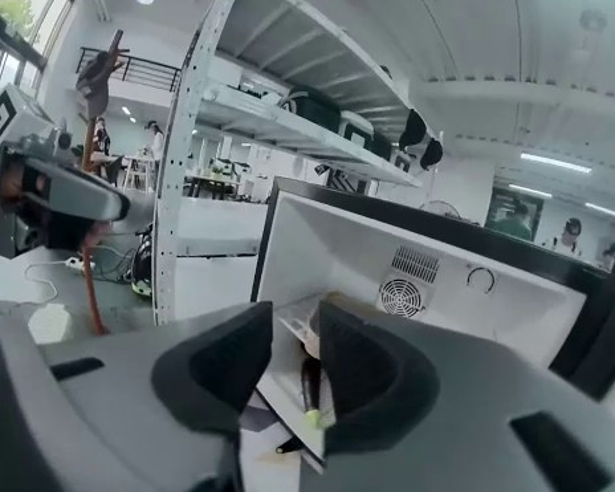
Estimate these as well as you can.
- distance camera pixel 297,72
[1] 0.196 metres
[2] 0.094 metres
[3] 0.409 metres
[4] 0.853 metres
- [4]
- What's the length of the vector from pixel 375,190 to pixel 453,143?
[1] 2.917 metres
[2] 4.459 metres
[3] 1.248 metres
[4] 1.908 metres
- [1]
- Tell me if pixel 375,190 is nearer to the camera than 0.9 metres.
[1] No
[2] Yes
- [1]
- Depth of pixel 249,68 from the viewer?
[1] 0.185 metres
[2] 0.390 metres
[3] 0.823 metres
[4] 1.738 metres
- [3]
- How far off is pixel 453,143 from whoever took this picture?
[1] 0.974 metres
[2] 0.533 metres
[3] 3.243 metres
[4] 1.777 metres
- [3]
